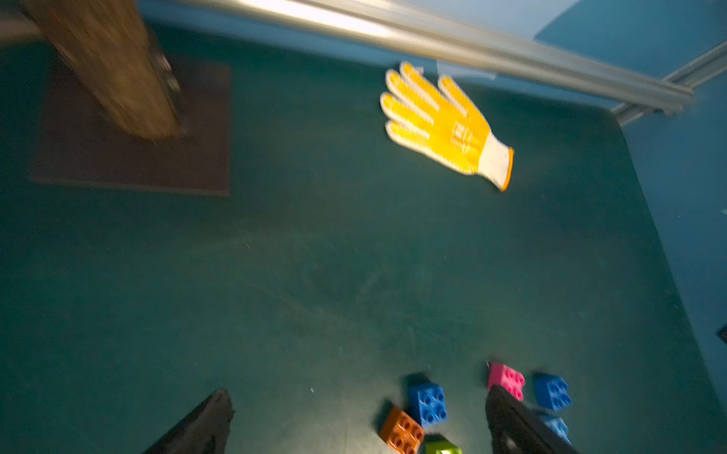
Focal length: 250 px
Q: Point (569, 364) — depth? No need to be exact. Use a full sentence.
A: The depth of point (569, 364) is 36 centimetres.
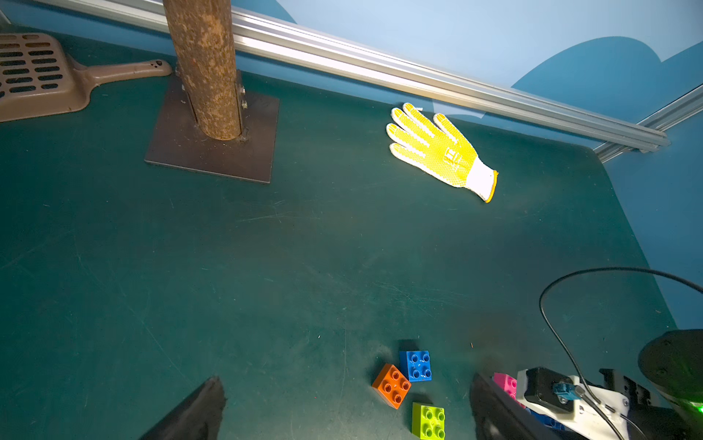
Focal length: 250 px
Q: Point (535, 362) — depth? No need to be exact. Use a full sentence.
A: The depth of point (535, 362) is 37 centimetres.
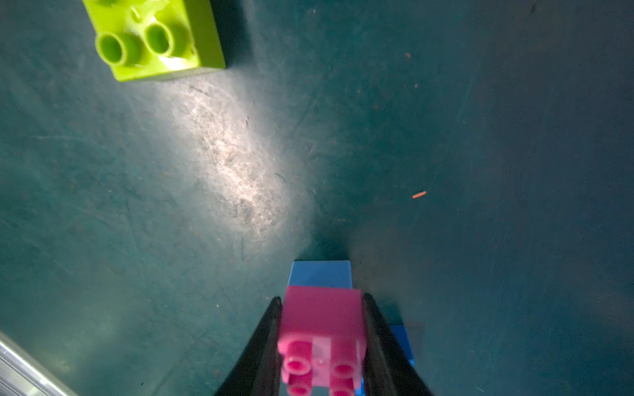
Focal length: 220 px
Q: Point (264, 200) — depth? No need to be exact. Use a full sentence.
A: The depth of point (264, 200) is 11 centimetres.
